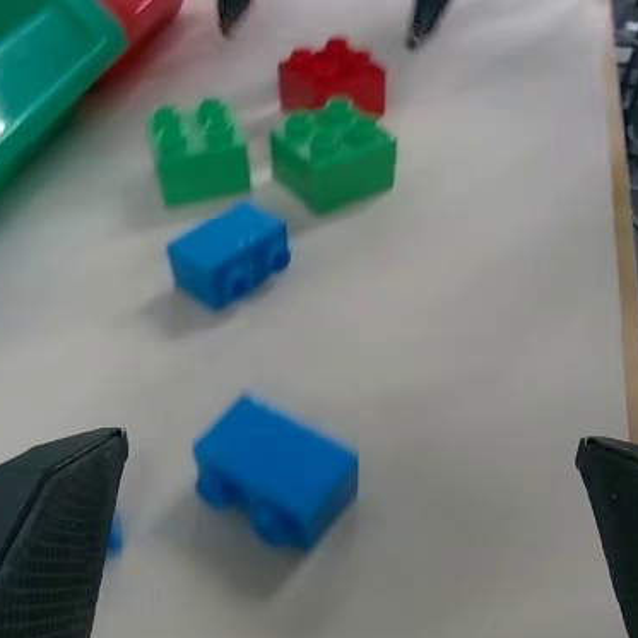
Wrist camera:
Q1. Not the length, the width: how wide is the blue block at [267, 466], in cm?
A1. 2.3 cm.

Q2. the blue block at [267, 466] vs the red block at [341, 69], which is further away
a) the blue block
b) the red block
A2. b

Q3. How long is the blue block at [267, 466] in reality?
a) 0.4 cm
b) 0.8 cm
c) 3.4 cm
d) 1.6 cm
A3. c

